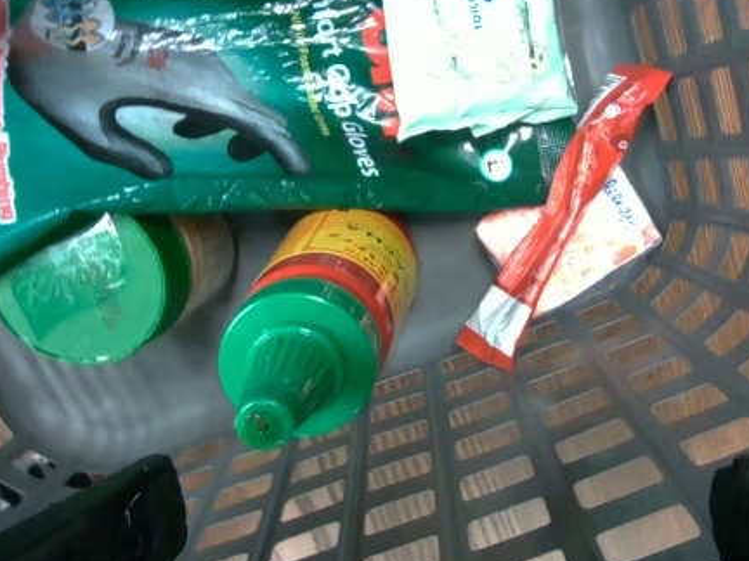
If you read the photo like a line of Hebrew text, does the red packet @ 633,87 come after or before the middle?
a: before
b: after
a
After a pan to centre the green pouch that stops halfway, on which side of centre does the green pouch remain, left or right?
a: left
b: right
a
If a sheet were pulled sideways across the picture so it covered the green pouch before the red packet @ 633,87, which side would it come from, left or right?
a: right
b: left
b
